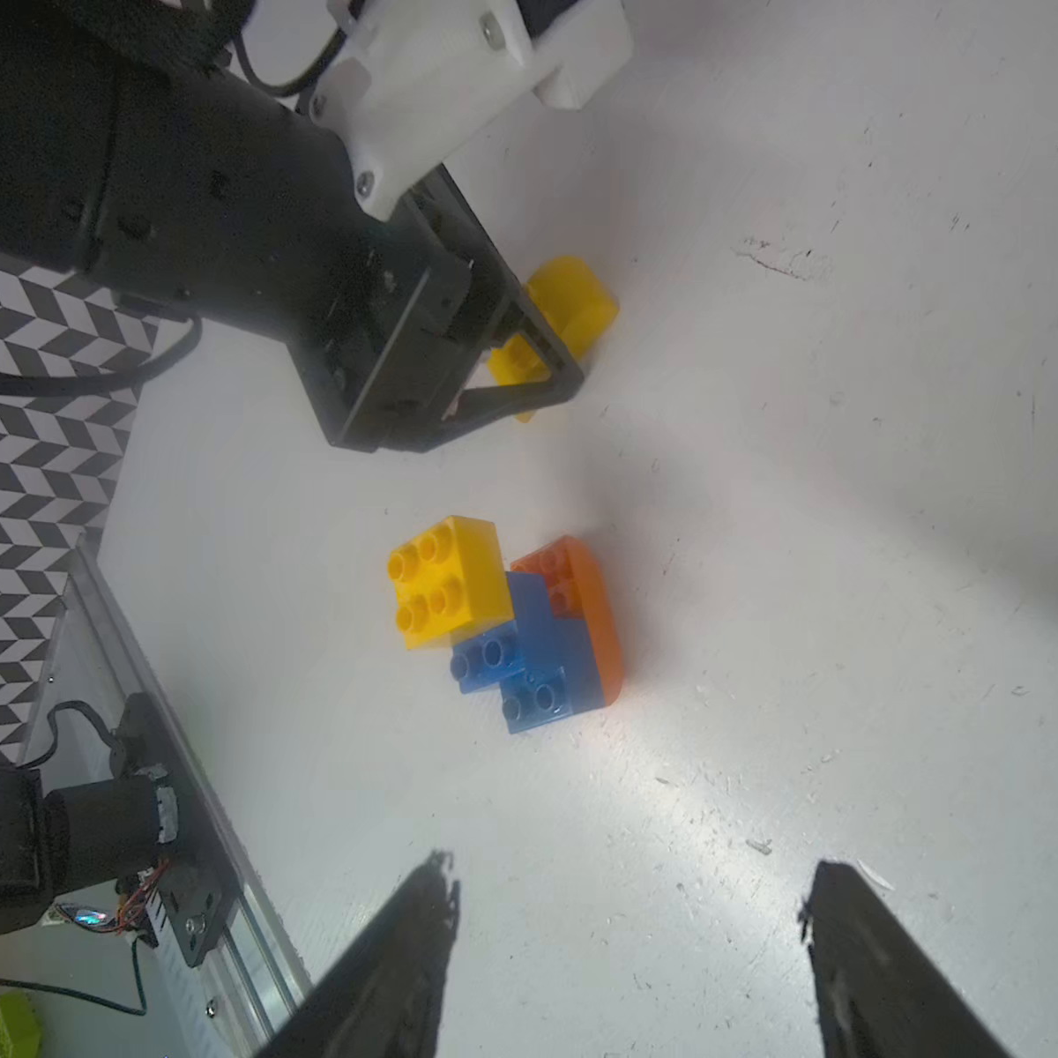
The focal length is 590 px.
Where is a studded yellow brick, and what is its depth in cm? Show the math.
Location: (444, 567)
Endpoints: (395, 592), (504, 570)
Size in pixels = sqrt((504 - 395)**2 + (592 - 570)**2) = 111 px
Real size ~ 3.5 cm
Distance = focal length * real size / size in pixels = 590 * 3.5 / 111 = 18.6 cm
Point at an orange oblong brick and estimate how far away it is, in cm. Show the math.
Location: (568, 567)
Endpoints: (542, 547), (622, 661)
Size in pixels = sqrt((622 - 542)**2 + (661 - 547)**2) = 139 px
Real size ~ 5.0 cm
Distance = focal length * real size / size in pixels = 590 * 5.0 / 139 = 21.2 cm
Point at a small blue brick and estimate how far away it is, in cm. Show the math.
Location: (550, 692)
Endpoints: (502, 686), (595, 658)
Size in pixels = sqrt((595 - 502)**2 + (686 - 658)**2) = 97 px
Real size ~ 3.3 cm
Distance = focal length * real size / size in pixels = 590 * 3.3 / 97 = 20.1 cm
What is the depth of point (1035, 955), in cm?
14.9
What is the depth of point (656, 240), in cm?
22.5
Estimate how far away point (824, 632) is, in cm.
18.2
